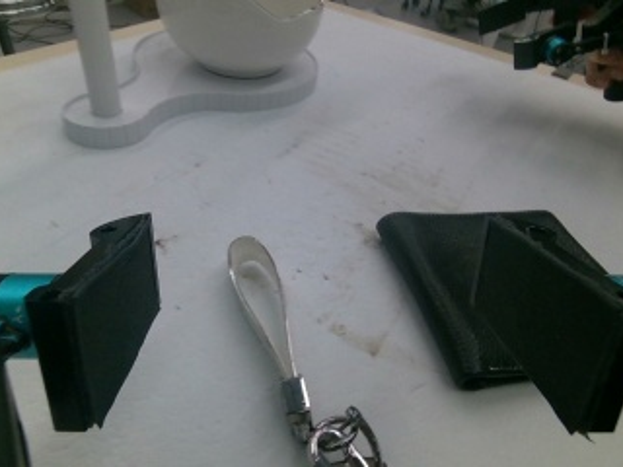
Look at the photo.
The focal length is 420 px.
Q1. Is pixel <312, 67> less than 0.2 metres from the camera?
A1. no

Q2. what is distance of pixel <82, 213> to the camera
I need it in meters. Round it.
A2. 0.22 metres

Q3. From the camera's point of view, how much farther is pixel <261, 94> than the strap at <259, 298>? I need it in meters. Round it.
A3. 0.14 metres

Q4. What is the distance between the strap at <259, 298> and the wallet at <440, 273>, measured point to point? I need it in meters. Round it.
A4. 0.09 metres

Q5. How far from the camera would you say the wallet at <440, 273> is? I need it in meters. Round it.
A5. 0.21 metres

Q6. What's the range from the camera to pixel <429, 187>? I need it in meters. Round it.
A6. 0.30 metres

